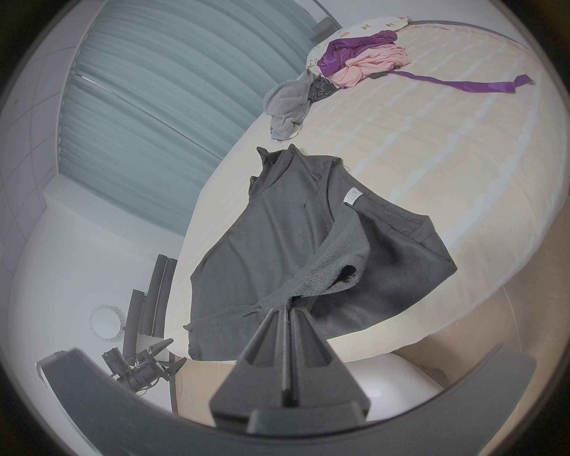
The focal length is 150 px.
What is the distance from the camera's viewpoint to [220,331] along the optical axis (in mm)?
278

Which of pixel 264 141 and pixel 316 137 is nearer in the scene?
pixel 316 137

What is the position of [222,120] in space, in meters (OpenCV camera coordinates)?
(-0.620, -1.079, 1.283)

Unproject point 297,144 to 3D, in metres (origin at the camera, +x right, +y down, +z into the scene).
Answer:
(0.034, -0.217, 0.369)

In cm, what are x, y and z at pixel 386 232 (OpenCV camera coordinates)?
(10.3, 0.4, 13.9)

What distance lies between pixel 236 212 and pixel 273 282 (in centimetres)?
30.0

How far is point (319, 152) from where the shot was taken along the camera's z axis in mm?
289

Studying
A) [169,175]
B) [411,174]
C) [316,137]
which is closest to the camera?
[411,174]

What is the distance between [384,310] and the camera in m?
0.116

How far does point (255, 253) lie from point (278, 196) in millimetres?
128

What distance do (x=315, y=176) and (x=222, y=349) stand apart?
38.2cm

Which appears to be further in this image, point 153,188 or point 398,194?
point 153,188

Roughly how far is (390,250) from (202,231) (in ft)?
2.452

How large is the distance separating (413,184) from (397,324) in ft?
0.493

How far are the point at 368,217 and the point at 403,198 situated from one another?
1.85 inches

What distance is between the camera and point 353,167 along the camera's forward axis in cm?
21.6

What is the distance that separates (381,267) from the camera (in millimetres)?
131

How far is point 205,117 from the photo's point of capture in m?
1.223

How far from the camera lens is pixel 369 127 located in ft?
0.726

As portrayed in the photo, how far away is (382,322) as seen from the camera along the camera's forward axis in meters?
0.117

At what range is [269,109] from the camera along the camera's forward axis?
0.419 m

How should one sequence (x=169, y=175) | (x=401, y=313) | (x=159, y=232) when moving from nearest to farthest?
(x=401, y=313)
(x=169, y=175)
(x=159, y=232)

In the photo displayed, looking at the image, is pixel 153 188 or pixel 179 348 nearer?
pixel 179 348
